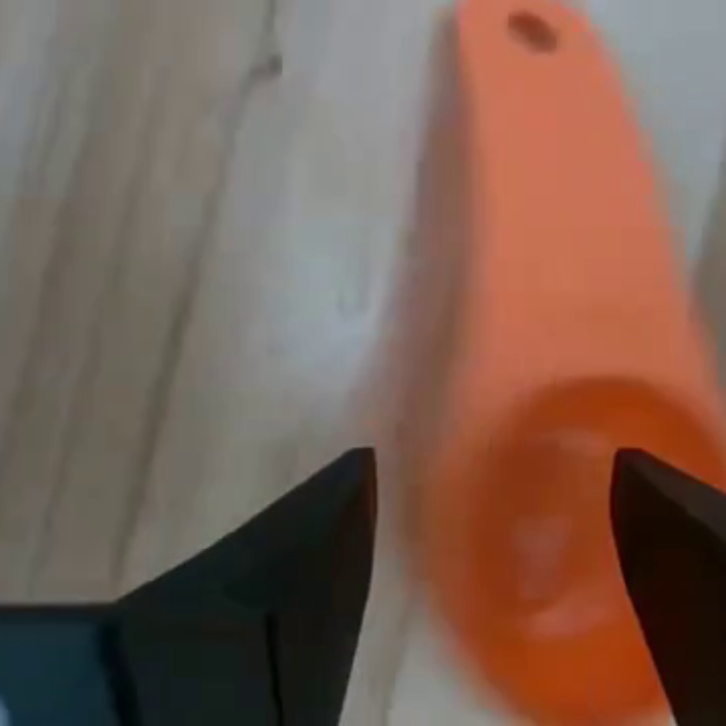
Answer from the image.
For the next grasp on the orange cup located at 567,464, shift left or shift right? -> Right
